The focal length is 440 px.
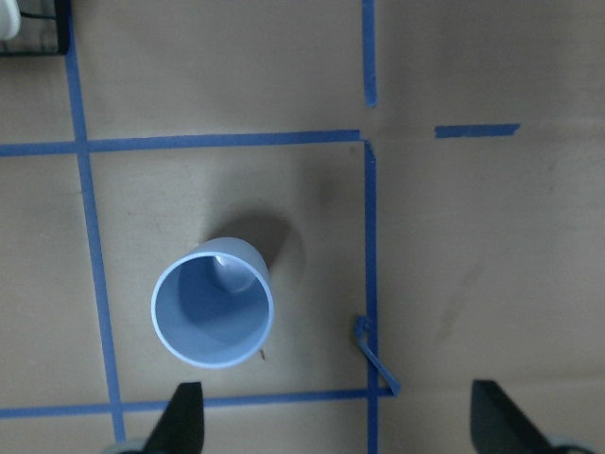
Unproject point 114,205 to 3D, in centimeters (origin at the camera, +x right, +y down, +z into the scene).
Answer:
(-16.3, -1.8, 37.1)

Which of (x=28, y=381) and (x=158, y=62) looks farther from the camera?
(x=28, y=381)

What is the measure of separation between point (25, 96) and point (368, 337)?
1.165 feet

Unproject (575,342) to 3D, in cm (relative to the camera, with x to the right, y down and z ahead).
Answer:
(25.6, 11.1, 41.6)

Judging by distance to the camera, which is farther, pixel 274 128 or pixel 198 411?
pixel 274 128

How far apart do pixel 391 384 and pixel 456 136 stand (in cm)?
23.5

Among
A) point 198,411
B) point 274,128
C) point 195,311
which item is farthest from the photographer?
point 274,128

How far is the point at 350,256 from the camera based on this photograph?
0.390 metres

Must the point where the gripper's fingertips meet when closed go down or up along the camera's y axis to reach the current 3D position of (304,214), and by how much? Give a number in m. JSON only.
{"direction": "up", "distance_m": 0.069}

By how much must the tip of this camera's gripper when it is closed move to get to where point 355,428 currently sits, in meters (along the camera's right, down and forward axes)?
(0.036, 0.138, 0.263)

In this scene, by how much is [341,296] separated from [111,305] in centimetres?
20.6

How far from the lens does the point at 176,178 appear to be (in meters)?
0.369

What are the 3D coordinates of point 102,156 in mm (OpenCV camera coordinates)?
(-169, -58, 363)

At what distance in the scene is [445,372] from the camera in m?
0.416

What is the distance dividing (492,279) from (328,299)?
5.97 inches

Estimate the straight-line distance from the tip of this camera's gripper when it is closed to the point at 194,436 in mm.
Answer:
54

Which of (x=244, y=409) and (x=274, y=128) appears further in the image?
(x=244, y=409)

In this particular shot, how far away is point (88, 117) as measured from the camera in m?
0.356

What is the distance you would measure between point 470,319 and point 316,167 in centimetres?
20.1

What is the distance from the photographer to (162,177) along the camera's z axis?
0.369 m

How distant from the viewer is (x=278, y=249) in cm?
38.6

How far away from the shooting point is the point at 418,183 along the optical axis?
14.93 inches

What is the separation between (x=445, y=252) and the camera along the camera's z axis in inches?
15.46

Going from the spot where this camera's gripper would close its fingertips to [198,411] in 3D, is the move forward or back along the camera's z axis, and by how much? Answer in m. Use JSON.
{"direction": "back", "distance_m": 0.022}

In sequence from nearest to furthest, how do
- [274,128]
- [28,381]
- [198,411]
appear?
[198,411] < [274,128] < [28,381]

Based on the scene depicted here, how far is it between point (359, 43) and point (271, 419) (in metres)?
0.347

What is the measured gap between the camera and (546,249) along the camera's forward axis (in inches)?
15.60
